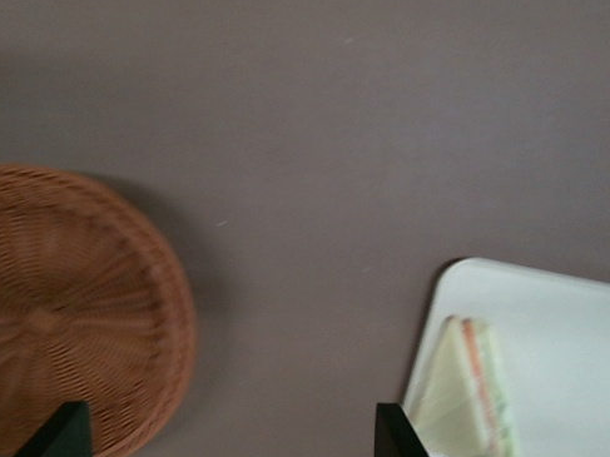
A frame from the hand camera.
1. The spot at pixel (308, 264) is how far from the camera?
~482 mm.
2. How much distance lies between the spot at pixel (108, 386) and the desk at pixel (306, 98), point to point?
~340 mm.
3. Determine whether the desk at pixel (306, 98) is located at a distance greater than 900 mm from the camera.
No.
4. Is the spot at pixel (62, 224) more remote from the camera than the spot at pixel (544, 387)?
No.
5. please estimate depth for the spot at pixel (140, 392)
~455 mm.
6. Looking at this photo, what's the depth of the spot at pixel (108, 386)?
~463 mm.
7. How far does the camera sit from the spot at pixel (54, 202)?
~419 mm.
